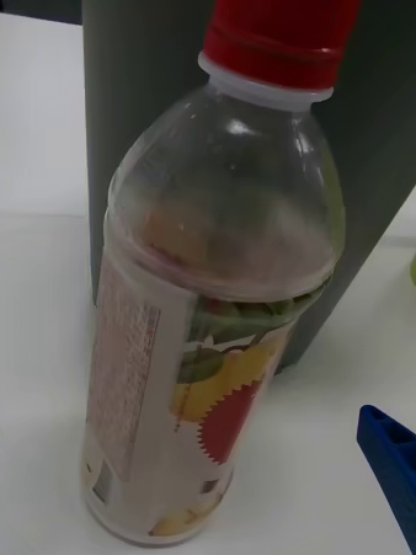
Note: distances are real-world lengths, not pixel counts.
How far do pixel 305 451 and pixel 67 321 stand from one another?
15.7cm

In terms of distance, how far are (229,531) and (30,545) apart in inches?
3.39

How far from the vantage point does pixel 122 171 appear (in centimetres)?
12.9

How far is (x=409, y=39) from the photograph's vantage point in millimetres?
157

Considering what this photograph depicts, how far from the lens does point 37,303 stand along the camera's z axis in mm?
300

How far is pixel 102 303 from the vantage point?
149mm

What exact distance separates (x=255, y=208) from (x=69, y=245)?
261 mm

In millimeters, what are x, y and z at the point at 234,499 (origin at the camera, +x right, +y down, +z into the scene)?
(12, 105, 227)

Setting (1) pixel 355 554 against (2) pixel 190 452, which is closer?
(2) pixel 190 452

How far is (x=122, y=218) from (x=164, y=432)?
2.86 inches

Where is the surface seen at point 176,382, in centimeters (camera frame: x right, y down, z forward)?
(-0.9, 3.0, 13.9)

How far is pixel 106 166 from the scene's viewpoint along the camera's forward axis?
0.751 feet

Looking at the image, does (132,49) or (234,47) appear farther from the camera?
(132,49)

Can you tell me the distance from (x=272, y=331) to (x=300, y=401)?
0.166 metres

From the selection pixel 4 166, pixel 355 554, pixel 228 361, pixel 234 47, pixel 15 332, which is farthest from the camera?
pixel 4 166

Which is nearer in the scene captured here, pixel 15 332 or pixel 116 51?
pixel 116 51

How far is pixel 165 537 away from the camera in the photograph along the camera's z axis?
0.196m

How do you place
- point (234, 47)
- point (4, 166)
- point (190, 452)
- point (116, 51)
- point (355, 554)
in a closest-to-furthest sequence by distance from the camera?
point (234, 47)
point (190, 452)
point (116, 51)
point (355, 554)
point (4, 166)

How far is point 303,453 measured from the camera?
0.255 m

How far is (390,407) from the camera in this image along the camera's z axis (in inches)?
11.47

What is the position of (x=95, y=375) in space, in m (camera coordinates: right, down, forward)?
(-0.040, 0.035, 0.169)

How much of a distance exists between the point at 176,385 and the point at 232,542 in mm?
113

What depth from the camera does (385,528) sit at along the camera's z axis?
231 millimetres
